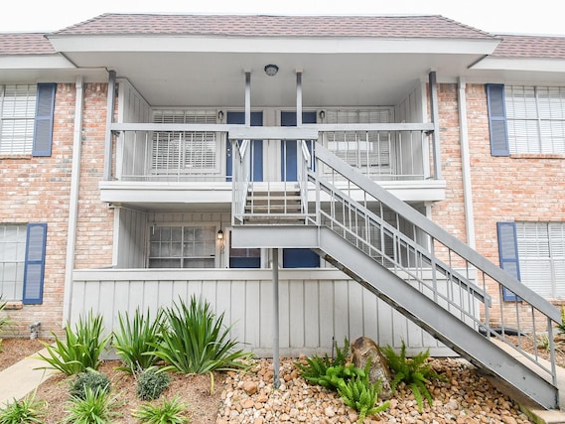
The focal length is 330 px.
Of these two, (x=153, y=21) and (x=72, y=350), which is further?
(x=153, y=21)

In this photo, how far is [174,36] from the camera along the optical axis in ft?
18.3

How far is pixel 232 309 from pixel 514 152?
6.43 m

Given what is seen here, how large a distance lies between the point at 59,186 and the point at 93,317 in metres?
3.05

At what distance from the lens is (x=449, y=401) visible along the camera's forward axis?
382 centimetres

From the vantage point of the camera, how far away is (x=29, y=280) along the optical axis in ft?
20.5

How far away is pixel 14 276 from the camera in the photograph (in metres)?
6.42

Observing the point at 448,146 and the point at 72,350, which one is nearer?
the point at 72,350

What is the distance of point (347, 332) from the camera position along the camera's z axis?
4.92 metres

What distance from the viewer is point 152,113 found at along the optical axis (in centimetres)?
793

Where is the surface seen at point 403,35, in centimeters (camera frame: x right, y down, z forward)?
(211, -307, 585)

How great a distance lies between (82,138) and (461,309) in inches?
277

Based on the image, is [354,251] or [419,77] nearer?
[354,251]

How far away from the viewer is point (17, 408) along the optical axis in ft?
10.8

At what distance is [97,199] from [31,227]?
135 centimetres

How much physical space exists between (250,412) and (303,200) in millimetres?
2393

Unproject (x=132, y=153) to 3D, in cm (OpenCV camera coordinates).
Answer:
(-311, -121, 690)

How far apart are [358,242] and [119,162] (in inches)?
206

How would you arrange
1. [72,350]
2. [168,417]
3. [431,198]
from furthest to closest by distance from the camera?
[431,198] → [72,350] → [168,417]

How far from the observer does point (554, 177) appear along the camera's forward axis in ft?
22.2

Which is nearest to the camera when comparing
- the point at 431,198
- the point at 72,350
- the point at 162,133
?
the point at 72,350

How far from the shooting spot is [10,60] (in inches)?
243

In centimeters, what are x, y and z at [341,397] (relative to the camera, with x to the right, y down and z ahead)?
(64, 205, 369)
